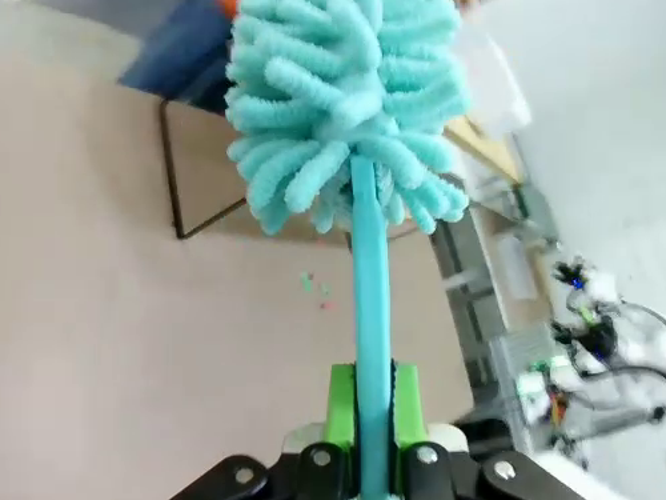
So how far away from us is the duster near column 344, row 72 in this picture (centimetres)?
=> 12.4 centimetres
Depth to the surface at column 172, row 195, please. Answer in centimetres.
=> 60.4 centimetres
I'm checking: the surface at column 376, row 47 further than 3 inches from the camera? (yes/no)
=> yes
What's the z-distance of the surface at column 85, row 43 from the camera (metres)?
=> 1.575 metres
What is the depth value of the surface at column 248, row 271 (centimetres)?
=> 66.9 centimetres
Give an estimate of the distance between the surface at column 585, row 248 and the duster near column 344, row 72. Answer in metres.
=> 3.494 metres
